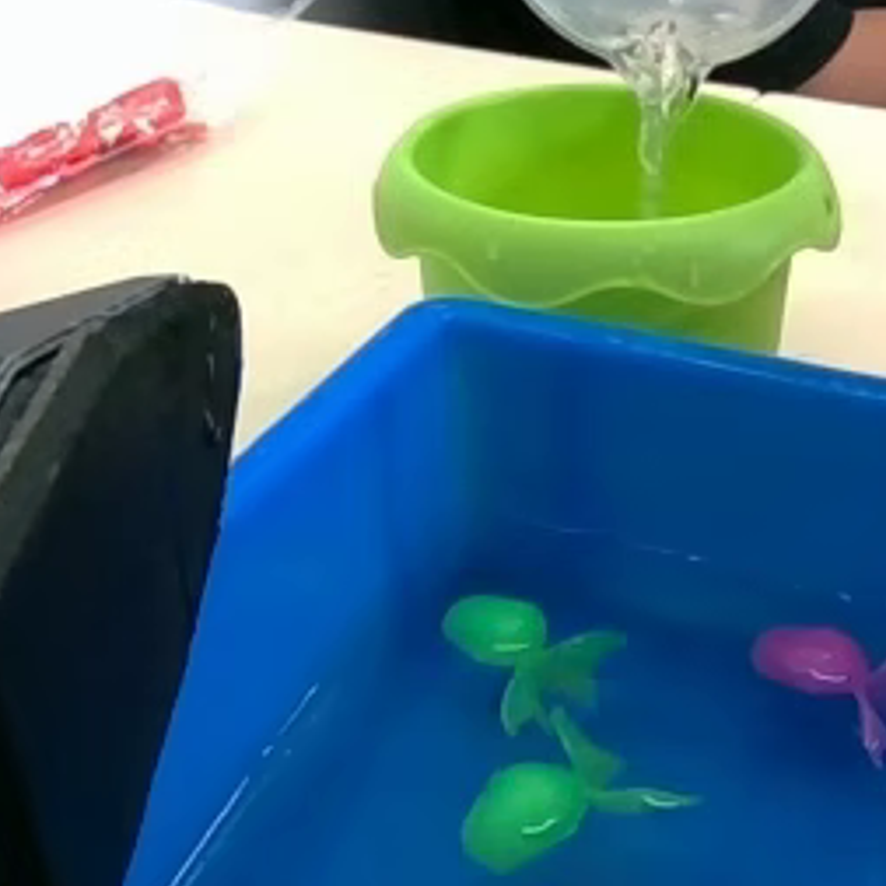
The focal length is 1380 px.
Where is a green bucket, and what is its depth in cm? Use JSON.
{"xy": [467, 208], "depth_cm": 34.8}
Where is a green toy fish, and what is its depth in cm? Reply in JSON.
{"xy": [499, 628], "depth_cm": 31.3}
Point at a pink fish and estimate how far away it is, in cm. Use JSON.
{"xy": [810, 660], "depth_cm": 29.9}
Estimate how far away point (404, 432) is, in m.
0.31
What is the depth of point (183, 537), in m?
0.08
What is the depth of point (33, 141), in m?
0.57
